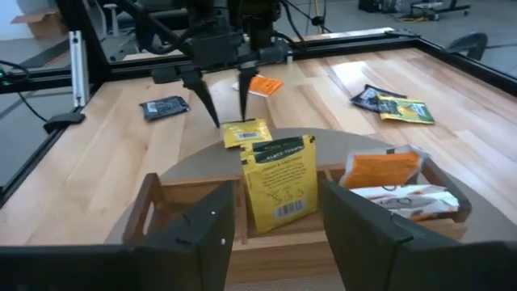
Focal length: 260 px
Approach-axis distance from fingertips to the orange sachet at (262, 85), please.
40.3 cm.
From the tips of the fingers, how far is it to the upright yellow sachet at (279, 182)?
approx 11.5 cm
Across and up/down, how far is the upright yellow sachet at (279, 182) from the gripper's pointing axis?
0.8 cm right, 5.1 cm down.
